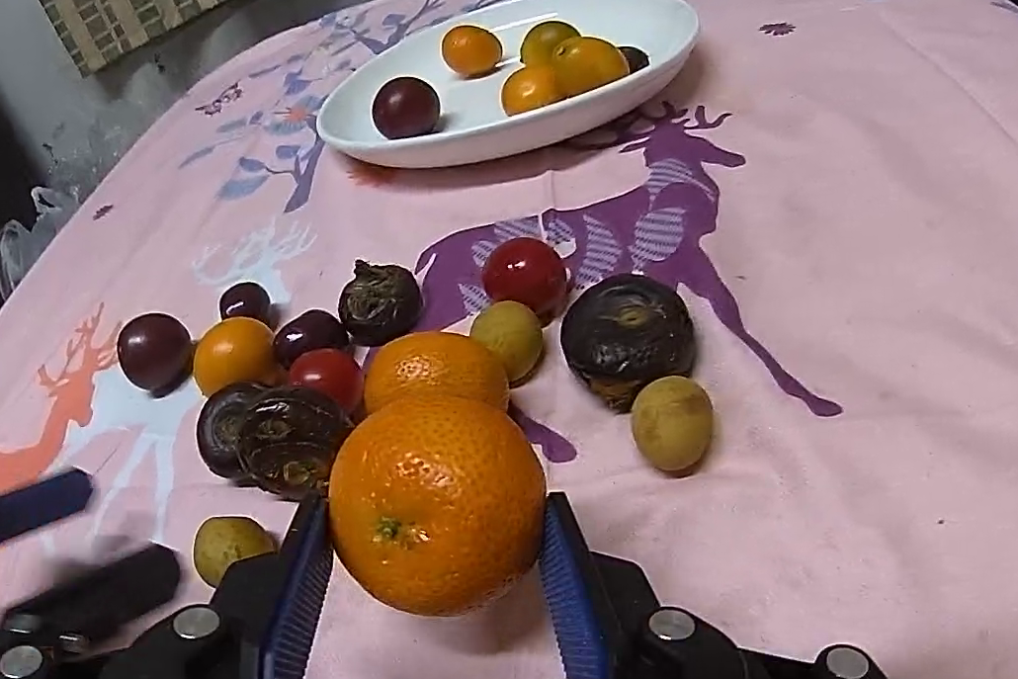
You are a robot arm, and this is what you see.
Would you say the orange is wider than 3 cm?
Yes.

Which has the lower depth value, the orange or the pink deer-print cloth?
The orange.

